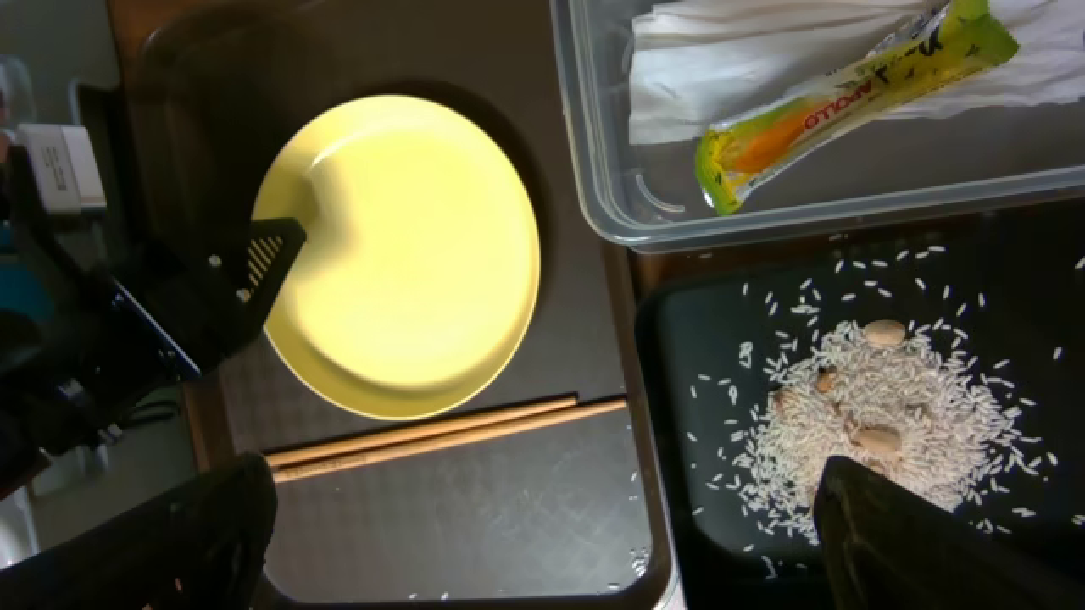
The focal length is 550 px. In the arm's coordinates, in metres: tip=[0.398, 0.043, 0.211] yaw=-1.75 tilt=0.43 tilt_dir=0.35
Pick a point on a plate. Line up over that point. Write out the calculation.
Plate: at (404, 305)
Where the gripper would land: (627, 345)
Offset right in the image ≈ -0.133 m
Offset up in the image ≈ 0.020 m
Image right, in the arm's axes = (cos(yaw), sin(yaw)) = (cos(-1.75), sin(-1.75)) = (-0.178, -0.984)
Image up, in the arm's axes = (-sin(yaw), cos(yaw)) = (0.984, -0.178)
Move = offset right × image right + offset up × image up = -0.133 × (-0.178, -0.984) + 0.020 × (0.984, -0.178) = (0.043, 0.127) m
Target = tip + move = (0.398, 0.043) + (0.043, 0.127) = (0.441, 0.170) m
Length of the move = √(0.043² + 0.127²) = 0.134 m
Lined up before the move (within 0.02 m)? 0.134 ≥ 0.02, so no
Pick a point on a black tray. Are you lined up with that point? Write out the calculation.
Black tray: at (1014, 251)
Where the gripper would land: (627, 345)
Offset right in the image ≈ 0.180 m
Offset up in the image ≈ 0.051 m
Image right, in the arm's axes = (cos(yaw), sin(yaw)) = (cos(-1.75), sin(-1.75)) = (-0.178, -0.984)
Image up, in the arm's axes = (-sin(yaw), cos(yaw)) = (0.984, -0.178)
Move = offset right × image right + offset up × image up = 0.180 × (-0.178, -0.984) + 0.051 × (0.984, -0.178) = (0.018, -0.186) m
Target = tip + move = (0.398, 0.043) + (0.018, -0.186) = (0.416, -0.143) m
Length of the move = √(0.018² + (-0.186)²) = 0.187 m
Lined up (within 0.02 m)? 0.187 ≥ 0.02, so no
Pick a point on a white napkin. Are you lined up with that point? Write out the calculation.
White napkin: at (724, 51)
Where the gripper would land: (627, 345)
Offset right in the image ≈ 0.046 m
Offset up in the image ≈ 0.144 m
Image right, in the arm's axes = (cos(yaw), sin(yaw)) = (cos(-1.75), sin(-1.75)) = (-0.178, -0.984)
Image up, in the arm's axes = (-sin(yaw), cos(yaw)) = (0.984, -0.178)
Move = offset right × image right + offset up × image up = 0.046 × (-0.178, -0.984) + 0.144 × (0.984, -0.178) = (0.134, -0.071) m
Target = tip + move = (0.398, 0.043) + (0.134, -0.071) = (0.532, -0.028) m
Length of the move = √(0.134² + (-0.071)²) = 0.152 m
Lined up (within 0.02 m)? 0.152 ≥ 0.02, so no
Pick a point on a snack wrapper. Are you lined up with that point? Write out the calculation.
Snack wrapper: at (955, 43)
Where the gripper would land: (627, 345)
Offset right in the image ≈ 0.137 m
Offset up in the image ≈ 0.137 m
Image right, in the arm's axes = (cos(yaw), sin(yaw)) = (cos(-1.75), sin(-1.75)) = (-0.178, -0.984)
Image up, in the arm's axes = (-sin(yaw), cos(yaw)) = (0.984, -0.178)
Move = offset right × image right + offset up × image up = 0.137 × (-0.178, -0.984) + 0.137 × (0.984, -0.178) = (0.110, -0.159) m
Target = tip + move = (0.398, 0.043) + (0.110, -0.159) = (0.508, -0.116) m
Length of the move = √(0.110² + (-0.159)²) = 0.193 m
Lined up (within 0.02 m)? 0.193 ≥ 0.02, so no
